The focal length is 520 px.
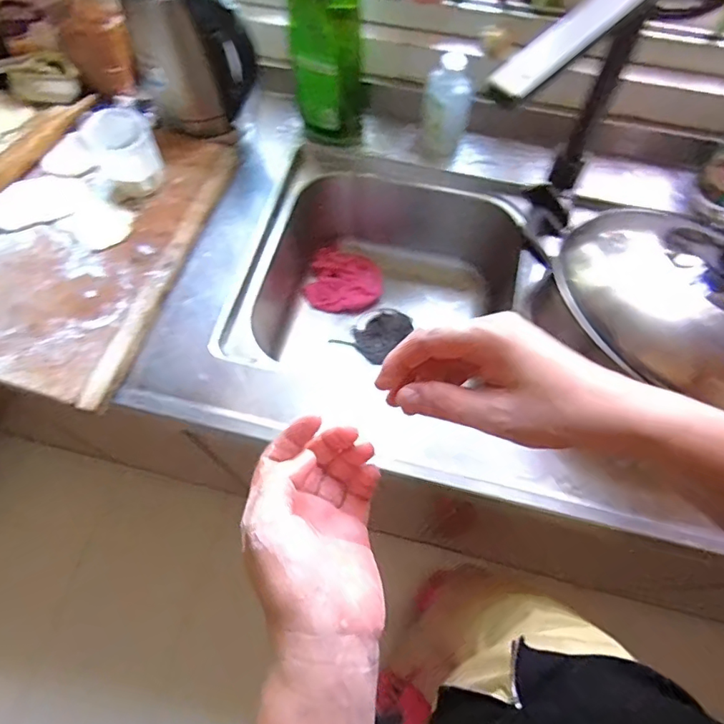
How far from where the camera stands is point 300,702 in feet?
0.792

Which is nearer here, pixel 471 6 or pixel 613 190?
pixel 471 6

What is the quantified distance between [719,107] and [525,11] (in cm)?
30.1

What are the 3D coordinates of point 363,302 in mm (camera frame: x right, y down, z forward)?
(2, -105, 918)

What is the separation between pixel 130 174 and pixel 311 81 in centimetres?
28.5

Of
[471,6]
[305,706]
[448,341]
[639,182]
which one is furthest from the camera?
[639,182]

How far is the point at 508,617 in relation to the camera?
2.094 feet

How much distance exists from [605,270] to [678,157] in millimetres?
423

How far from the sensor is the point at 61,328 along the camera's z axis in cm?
63.6

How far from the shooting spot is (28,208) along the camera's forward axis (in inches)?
27.93

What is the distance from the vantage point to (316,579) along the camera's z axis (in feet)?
0.849

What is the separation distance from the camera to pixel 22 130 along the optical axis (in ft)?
2.464

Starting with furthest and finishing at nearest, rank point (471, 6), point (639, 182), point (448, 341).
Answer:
point (639, 182)
point (471, 6)
point (448, 341)

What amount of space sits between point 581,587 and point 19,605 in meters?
1.437

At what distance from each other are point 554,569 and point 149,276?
3.167 feet

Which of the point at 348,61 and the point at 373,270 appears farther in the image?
the point at 373,270

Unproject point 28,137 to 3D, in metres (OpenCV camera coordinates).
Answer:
(-0.480, -0.324, 0.746)

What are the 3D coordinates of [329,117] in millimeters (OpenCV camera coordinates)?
(-49, -365, 774)

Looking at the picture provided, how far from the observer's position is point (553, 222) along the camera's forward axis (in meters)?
0.672

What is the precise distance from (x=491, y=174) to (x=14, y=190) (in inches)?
27.42

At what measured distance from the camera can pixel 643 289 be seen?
22.20 inches

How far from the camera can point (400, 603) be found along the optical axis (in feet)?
3.823
